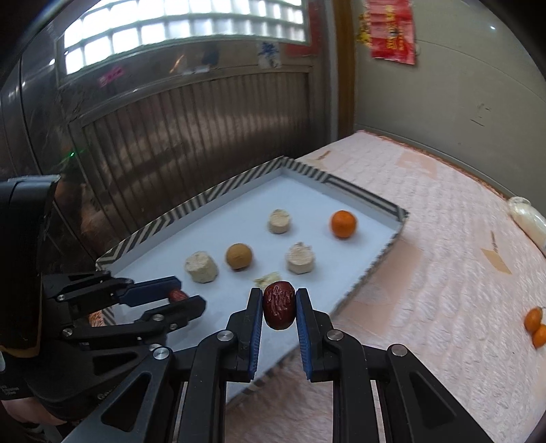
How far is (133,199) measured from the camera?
33.0 cm

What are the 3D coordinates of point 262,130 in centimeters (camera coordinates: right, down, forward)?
(-2.9, -28.6, 48.6)

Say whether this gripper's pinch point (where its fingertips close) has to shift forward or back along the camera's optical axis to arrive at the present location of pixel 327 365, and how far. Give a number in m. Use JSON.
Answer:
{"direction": "back", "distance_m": 0.065}

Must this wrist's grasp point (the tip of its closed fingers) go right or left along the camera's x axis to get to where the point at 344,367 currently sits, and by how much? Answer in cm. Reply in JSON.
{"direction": "right", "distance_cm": 2.2}

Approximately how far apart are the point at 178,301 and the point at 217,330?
55mm

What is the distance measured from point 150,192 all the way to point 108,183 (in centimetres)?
9.2

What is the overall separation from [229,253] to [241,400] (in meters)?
0.14

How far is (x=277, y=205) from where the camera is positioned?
294 mm

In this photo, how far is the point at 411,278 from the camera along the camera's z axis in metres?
0.19

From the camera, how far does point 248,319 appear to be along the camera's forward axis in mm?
90

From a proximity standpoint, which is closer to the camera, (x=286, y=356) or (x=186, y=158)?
(x=286, y=356)

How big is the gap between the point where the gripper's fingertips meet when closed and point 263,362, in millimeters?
65

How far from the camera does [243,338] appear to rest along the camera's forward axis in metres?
0.08

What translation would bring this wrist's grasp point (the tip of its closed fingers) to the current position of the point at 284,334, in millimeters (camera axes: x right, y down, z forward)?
(8, 42, 37)

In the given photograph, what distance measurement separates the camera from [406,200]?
291 mm

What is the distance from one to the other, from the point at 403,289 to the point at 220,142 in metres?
0.44

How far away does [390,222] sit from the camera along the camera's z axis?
240mm

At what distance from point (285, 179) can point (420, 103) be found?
603 millimetres

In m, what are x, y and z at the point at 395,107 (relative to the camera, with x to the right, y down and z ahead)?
(0.426, -0.473, 0.537)

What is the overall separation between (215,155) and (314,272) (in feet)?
1.17

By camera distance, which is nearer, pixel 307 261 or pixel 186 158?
pixel 307 261

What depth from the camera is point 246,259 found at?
20.8 centimetres

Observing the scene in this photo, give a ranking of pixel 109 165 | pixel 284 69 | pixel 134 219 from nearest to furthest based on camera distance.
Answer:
pixel 109 165 → pixel 134 219 → pixel 284 69

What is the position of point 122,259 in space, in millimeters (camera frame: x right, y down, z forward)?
(-198, 23, 223)

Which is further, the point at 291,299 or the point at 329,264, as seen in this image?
the point at 329,264

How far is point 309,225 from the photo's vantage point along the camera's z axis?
260mm

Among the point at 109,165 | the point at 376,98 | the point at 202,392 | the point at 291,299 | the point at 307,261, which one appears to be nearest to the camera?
the point at 202,392
